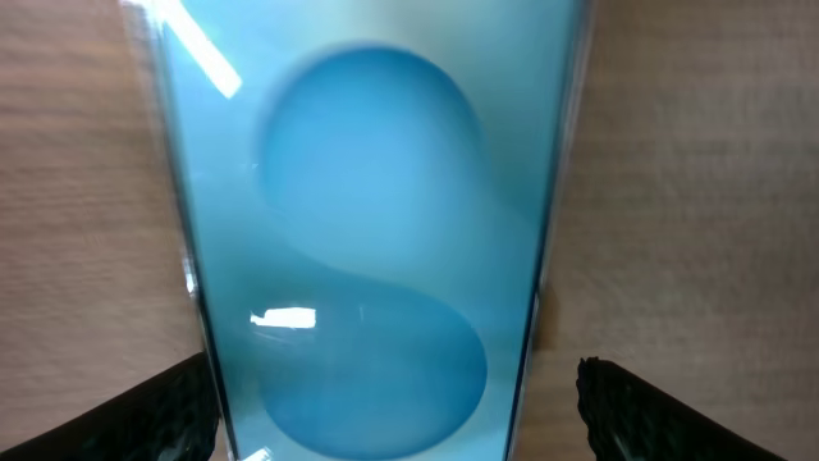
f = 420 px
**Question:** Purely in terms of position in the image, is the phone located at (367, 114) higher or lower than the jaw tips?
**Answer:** higher

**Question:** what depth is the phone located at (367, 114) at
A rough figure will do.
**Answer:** 0.08 meters

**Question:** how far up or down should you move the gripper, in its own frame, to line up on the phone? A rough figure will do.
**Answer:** up: 0.06 meters

